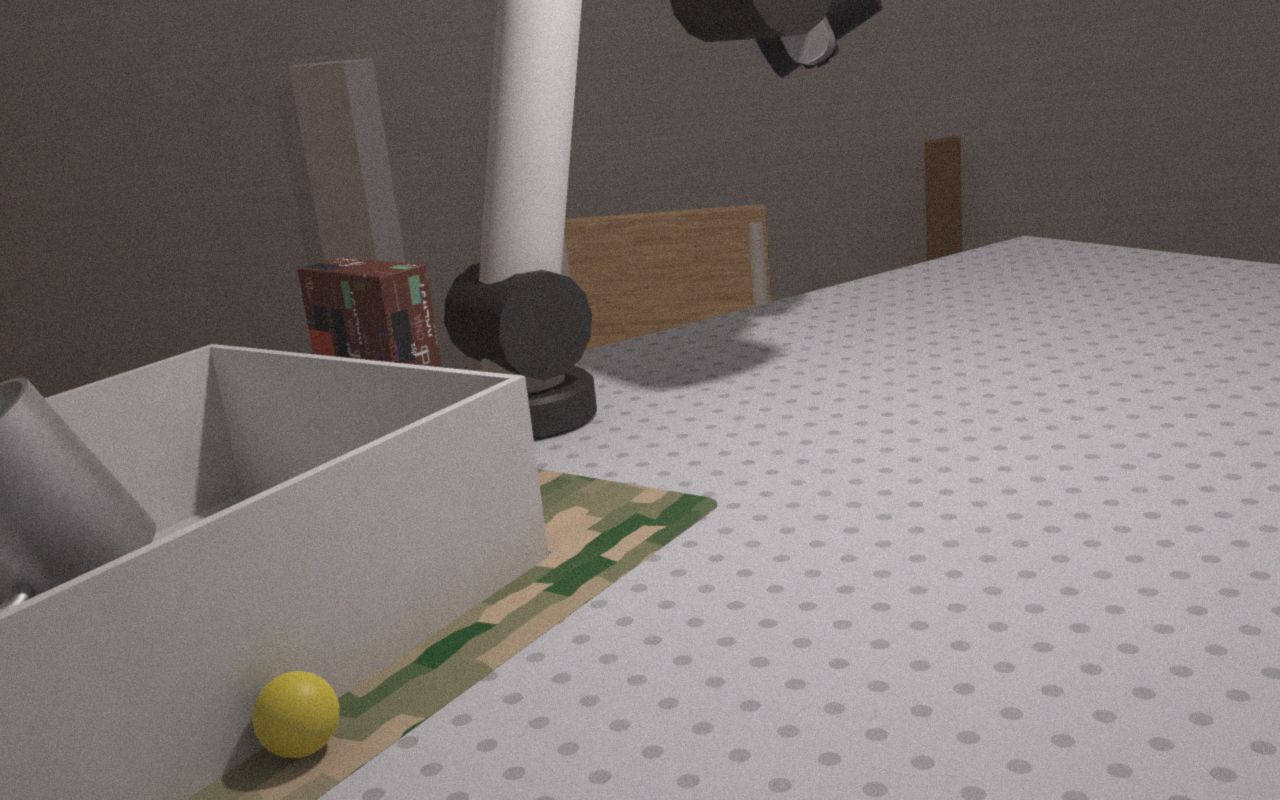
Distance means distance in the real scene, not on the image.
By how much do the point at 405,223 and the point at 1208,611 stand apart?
3.545 meters

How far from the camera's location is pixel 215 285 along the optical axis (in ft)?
13.466

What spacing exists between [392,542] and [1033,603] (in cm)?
34.5

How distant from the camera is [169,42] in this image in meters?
3.855

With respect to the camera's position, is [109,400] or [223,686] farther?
[109,400]

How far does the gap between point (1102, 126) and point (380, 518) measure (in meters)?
3.317

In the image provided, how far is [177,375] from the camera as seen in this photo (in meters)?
0.849

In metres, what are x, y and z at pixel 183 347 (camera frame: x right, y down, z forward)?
(-1.625, -0.187, 4.203)

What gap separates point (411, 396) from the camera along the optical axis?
2.509ft

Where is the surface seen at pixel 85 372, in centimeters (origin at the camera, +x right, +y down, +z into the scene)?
(-202.2, -10.0, 430.4)

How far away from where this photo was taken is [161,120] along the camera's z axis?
12.943ft

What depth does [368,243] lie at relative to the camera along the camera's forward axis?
322.5 centimetres

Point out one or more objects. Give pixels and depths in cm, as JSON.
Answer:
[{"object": "ball", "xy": [295, 714], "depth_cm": 54.2}]

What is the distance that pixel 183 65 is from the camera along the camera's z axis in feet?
12.701

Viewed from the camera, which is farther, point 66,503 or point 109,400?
point 109,400

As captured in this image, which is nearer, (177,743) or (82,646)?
(82,646)

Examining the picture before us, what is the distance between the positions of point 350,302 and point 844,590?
0.393 m

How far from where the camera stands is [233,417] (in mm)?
881
